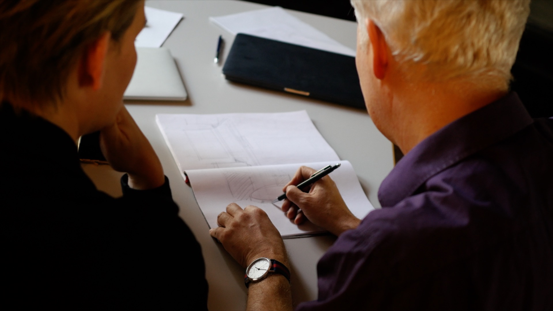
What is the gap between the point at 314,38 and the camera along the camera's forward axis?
5.89 ft

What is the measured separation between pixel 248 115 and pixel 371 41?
0.57 meters

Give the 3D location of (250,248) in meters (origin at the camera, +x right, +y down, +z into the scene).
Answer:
(-0.05, 0.18, 0.90)

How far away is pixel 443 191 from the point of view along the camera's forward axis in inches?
27.6

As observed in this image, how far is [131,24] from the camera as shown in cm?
70

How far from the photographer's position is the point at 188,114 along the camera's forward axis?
1.27 m

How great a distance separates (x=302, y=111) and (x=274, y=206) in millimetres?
438

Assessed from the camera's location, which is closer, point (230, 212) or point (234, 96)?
point (230, 212)

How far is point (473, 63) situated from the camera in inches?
28.5

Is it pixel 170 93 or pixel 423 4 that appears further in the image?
pixel 170 93

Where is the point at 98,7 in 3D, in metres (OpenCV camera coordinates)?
(-0.23, -0.20, 0.61)

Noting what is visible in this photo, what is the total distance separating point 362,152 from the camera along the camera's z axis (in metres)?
1.29

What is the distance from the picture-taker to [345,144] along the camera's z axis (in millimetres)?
1308

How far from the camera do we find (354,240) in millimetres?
689

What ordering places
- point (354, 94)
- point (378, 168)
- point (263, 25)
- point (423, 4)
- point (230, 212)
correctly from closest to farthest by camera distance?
1. point (423, 4)
2. point (230, 212)
3. point (378, 168)
4. point (354, 94)
5. point (263, 25)

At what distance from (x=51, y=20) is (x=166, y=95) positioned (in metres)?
0.70

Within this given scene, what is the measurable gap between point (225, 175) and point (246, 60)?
1.84 ft

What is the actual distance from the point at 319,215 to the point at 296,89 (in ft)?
1.85

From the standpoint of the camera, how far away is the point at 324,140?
130 cm

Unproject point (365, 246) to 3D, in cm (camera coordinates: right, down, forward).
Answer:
(13, 13, 67)

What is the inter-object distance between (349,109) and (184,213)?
0.70 metres

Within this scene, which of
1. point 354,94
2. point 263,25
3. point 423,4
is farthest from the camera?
point 263,25

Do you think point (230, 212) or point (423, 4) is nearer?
point (423, 4)
